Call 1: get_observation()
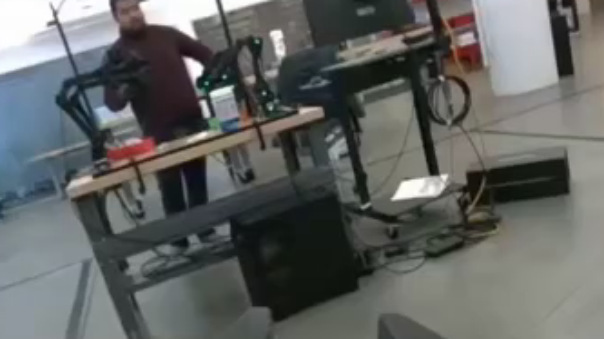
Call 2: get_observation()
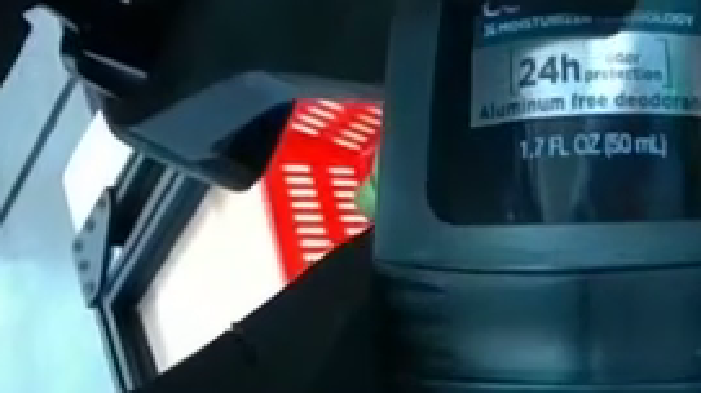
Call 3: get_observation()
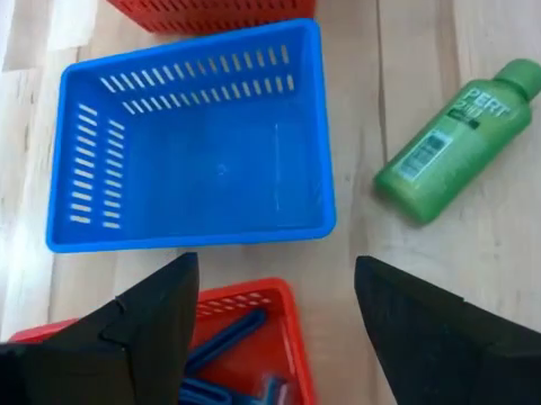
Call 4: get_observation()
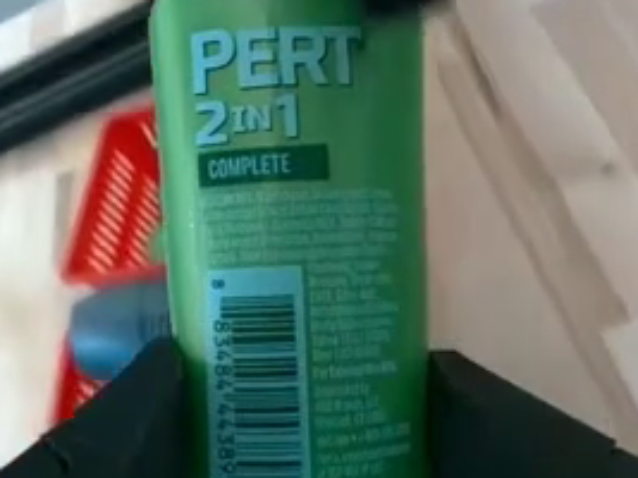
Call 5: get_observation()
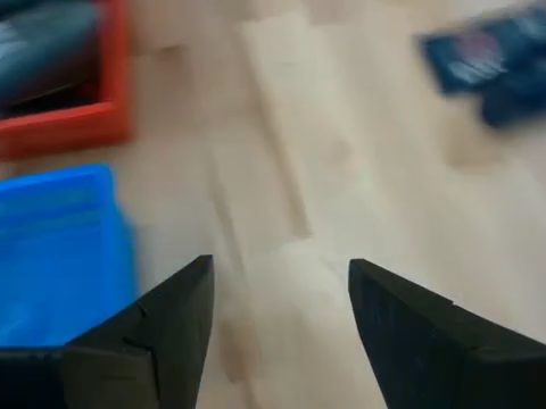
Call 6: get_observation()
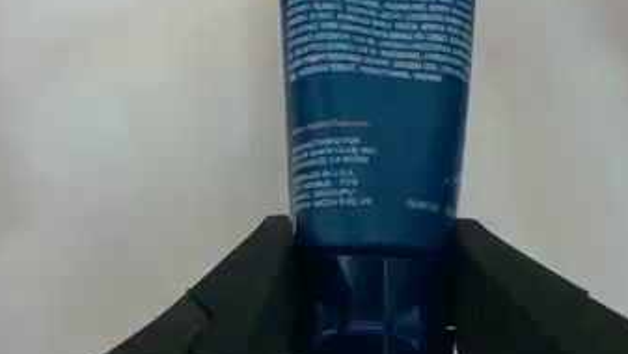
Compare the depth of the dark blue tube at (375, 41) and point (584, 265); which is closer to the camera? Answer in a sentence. In the comparison between the dark blue tube at (375, 41) and point (584, 265), the closer to the camera is the dark blue tube at (375, 41).
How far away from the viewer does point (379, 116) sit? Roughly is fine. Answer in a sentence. In camera coordinates, point (379, 116) has a depth of 0.1 meters.
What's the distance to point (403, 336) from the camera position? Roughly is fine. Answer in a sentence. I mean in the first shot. The distance between the lens and point (403, 336) is 0.1 meters.
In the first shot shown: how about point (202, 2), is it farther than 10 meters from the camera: No
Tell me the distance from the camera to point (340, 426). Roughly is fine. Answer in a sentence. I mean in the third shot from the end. Relative to the camera, point (340, 426) sits at a depth of 0.1 meters.
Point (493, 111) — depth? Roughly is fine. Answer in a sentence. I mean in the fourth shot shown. In camera coordinates, point (493, 111) has a depth of 0.4 meters.
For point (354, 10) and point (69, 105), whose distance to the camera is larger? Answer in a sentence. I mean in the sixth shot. Between point (354, 10) and point (69, 105), the object deeper in the scene is point (69, 105).
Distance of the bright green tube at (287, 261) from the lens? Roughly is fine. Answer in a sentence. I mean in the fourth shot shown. The camera's distance to the bright green tube at (287, 261) comes out to 0.1 meters.
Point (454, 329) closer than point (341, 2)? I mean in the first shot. Yes
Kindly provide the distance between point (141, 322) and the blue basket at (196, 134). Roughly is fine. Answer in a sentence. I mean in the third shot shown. The distance separating point (141, 322) and the blue basket at (196, 134) is roughly 0.2 meters.
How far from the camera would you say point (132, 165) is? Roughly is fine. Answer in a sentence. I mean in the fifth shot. The depth of point (132, 165) is 0.2 meters.
